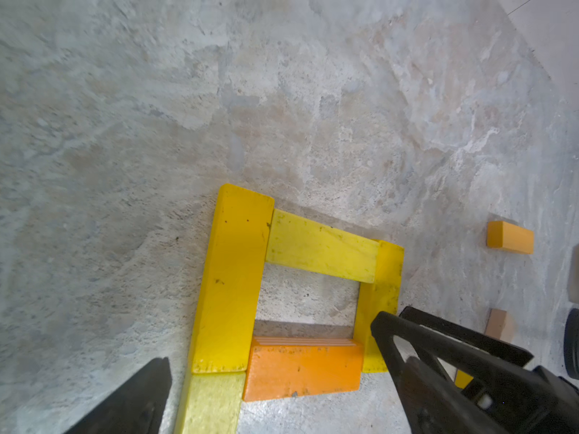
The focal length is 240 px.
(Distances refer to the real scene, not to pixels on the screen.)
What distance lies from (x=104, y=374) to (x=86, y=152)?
0.093m

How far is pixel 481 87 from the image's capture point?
0.291m

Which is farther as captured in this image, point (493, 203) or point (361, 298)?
point (493, 203)

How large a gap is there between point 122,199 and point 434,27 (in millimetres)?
306

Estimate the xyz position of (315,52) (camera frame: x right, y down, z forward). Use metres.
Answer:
(0.017, -0.106, 0.172)

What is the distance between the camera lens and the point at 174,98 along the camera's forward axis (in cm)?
12.5

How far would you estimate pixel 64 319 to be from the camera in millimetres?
98

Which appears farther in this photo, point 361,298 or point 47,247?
point 361,298

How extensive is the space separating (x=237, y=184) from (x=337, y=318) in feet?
0.365

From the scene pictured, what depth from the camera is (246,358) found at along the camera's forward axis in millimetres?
124

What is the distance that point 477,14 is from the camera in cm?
29.2

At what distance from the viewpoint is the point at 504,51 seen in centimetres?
32.5

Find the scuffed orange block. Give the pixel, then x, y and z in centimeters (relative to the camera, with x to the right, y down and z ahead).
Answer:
(305, 369), at (0.9, 8.6, 14.1)

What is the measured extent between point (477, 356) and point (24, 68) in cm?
25.1

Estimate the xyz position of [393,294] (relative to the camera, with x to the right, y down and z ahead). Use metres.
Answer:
(0.077, 0.054, 0.180)

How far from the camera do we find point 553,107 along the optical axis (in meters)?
0.409

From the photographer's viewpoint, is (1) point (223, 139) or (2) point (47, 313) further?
(1) point (223, 139)

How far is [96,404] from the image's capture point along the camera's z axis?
102 millimetres
